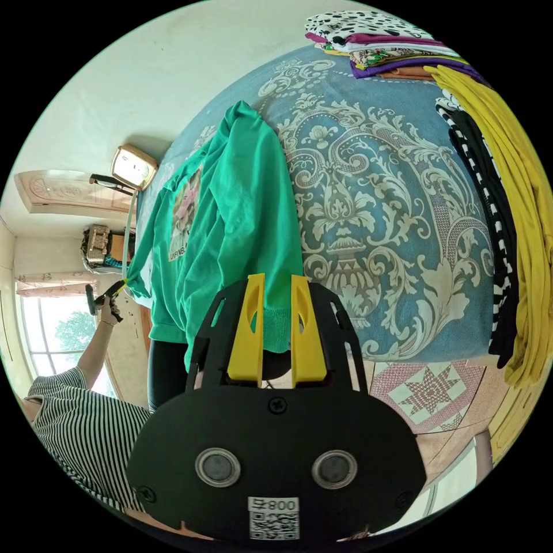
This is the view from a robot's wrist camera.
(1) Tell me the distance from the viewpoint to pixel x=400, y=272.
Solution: 17.7 centimeters
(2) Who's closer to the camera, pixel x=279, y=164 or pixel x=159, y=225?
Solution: pixel x=279, y=164
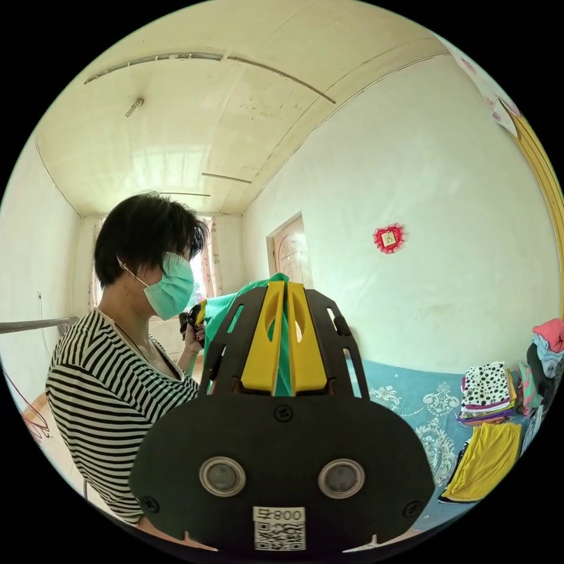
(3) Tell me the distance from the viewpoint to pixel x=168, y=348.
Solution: 352.9 centimeters
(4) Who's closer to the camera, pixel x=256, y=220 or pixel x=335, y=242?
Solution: pixel x=335, y=242
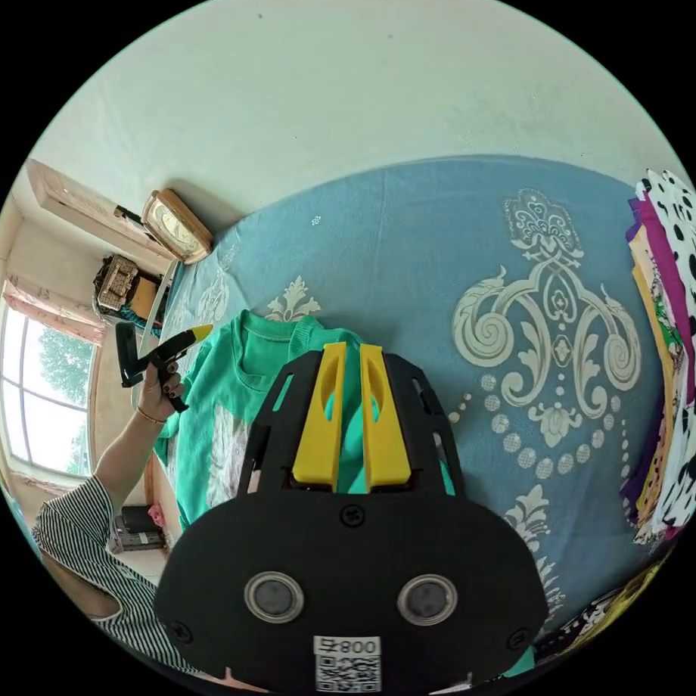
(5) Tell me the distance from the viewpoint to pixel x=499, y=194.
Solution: 25.9 centimeters
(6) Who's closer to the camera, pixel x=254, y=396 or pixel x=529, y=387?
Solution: pixel x=529, y=387
